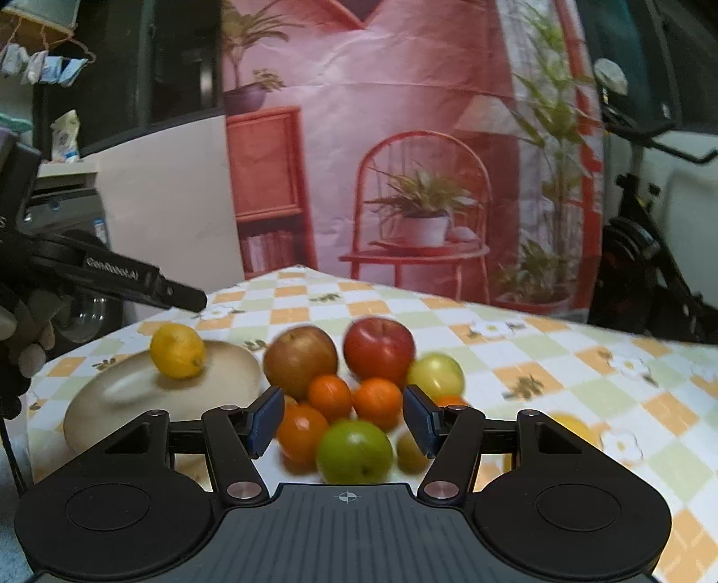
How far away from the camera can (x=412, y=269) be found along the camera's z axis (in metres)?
1.01

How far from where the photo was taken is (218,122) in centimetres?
106.7

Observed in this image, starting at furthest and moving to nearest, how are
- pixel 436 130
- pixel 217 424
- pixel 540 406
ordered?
1. pixel 436 130
2. pixel 540 406
3. pixel 217 424

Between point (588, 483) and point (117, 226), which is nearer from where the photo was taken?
point (588, 483)

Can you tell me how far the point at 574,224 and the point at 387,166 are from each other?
0.73 meters

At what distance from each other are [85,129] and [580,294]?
232.9 centimetres

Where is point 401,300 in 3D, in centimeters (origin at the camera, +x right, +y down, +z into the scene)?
(9.1, -2.0, 52.4)

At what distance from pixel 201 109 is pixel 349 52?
2.449ft

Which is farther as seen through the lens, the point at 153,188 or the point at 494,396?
the point at 153,188

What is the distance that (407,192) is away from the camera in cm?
92.3

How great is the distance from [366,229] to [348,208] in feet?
0.28

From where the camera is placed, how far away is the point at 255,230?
3.035 feet

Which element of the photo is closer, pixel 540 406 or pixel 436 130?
pixel 540 406

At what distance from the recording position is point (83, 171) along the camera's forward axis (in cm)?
97.2

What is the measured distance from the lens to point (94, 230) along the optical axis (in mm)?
1048

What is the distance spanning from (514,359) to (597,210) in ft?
3.58

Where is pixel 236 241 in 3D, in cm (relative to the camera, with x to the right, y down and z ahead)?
(-41.6, -28.1, 123.4)

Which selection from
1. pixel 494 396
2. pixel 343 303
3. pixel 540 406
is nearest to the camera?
pixel 540 406

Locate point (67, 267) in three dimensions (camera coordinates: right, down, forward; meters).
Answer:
(-0.157, -0.026, 0.142)

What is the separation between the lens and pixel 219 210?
1.20 m

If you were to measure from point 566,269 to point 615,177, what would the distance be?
47.9cm

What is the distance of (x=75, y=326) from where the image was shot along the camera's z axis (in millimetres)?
1007

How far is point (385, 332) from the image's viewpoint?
28.9 cm
